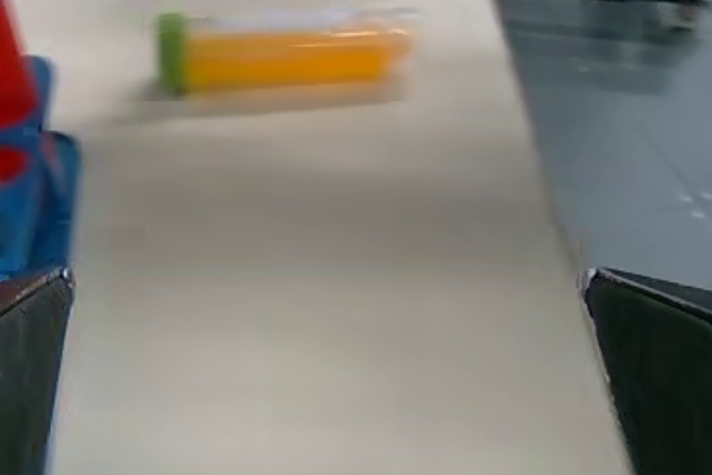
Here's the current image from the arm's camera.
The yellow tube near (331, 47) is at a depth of 33 cm.
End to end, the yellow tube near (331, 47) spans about 11 cm.
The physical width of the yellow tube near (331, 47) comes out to 3 cm.
